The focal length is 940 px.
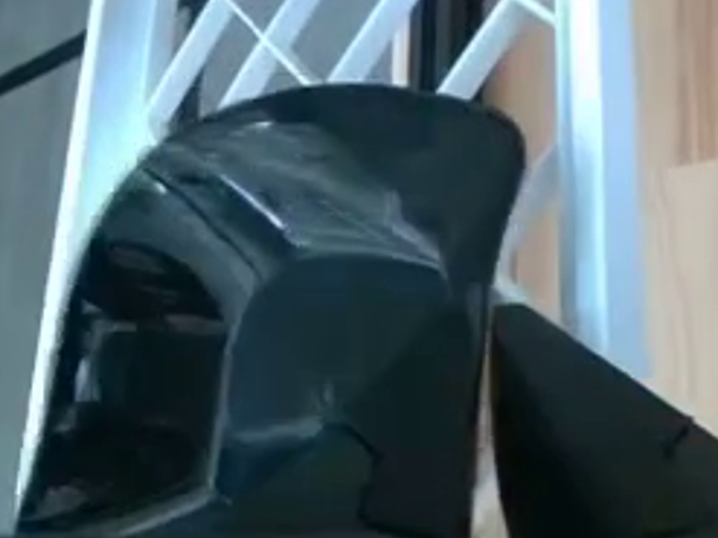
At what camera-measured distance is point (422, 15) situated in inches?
13.38

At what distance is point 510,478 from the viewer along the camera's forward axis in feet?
0.311

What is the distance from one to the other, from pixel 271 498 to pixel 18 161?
2.490m

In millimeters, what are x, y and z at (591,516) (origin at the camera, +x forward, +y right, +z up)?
(69, 17, -18)

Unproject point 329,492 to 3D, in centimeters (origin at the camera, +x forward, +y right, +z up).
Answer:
(6.5, -0.2, -1.5)

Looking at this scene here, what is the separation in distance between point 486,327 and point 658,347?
18.3 cm

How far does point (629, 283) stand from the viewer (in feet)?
0.386

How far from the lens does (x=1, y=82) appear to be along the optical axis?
8.359ft

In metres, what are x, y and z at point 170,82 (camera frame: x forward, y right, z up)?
(0.197, -0.039, 0.039)

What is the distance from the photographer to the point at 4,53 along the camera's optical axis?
2.584 metres

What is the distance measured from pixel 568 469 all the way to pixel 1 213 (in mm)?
2501

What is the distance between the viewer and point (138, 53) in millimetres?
212

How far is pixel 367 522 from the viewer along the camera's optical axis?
62 mm

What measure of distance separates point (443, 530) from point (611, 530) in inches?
0.49

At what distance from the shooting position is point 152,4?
21.3 centimetres

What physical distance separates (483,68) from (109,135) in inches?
3.91

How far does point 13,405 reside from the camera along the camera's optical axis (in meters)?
2.184
